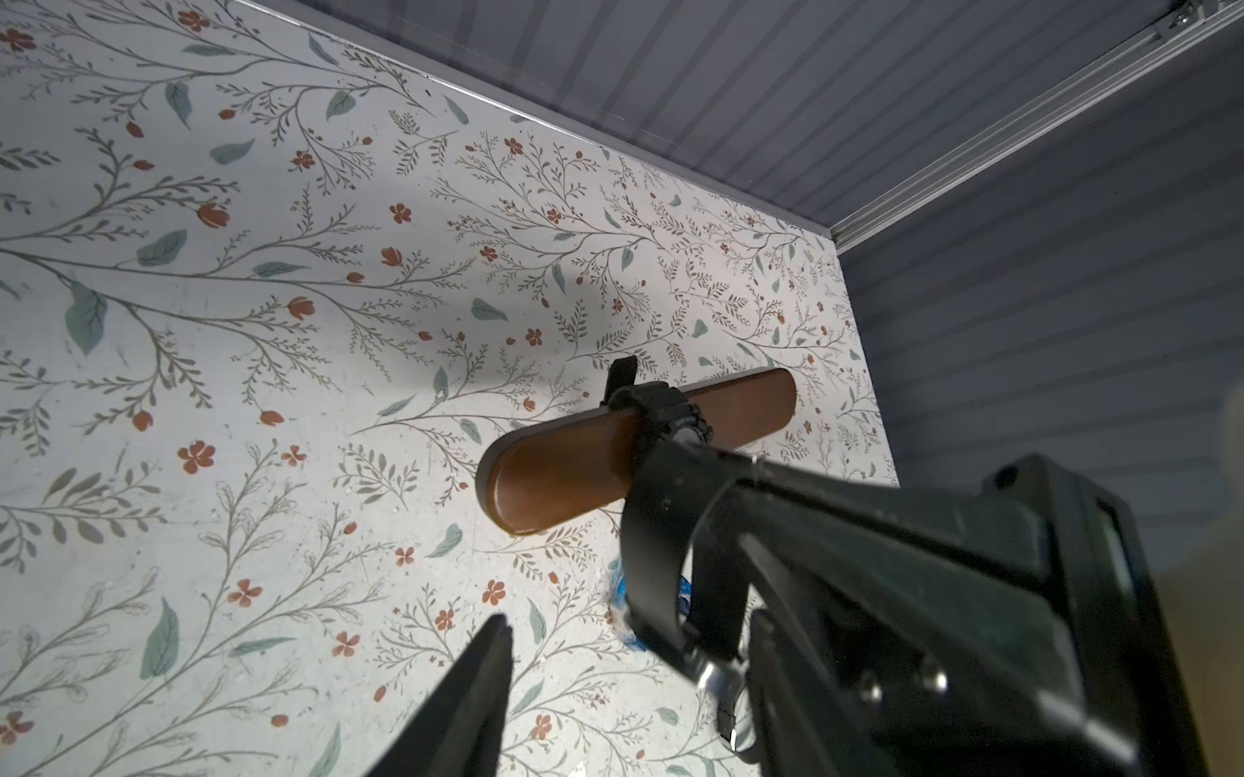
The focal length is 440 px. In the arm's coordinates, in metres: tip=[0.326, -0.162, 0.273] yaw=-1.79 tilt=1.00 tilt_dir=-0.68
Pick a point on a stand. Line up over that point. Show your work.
Stand: at (559, 480)
Going straight down, the gripper lands at: (404, 597)
Offset right in the image ≈ 0.033 m
Offset up in the image ≈ 0.050 m
Image right, in the arm's axes = (cos(yaw), sin(yaw)) = (cos(-1.79), sin(-1.79)) = (-0.217, -0.976)
Image up, in the arm's axes = (-sin(yaw), cos(yaw)) = (0.976, -0.217)
Move = offset right × image right + offset up × image up = 0.033 × (-0.217, -0.976) + 0.050 × (0.976, -0.217) = (0.042, -0.043) m
Target = tip + move = (0.326, -0.162) + (0.042, -0.043) = (0.368, -0.205) m
Length of the move = √(0.042² + (-0.043)²) = 0.060 m
Lined up to begin with (within 0.02 m)? 0.060 ≥ 0.02, so no
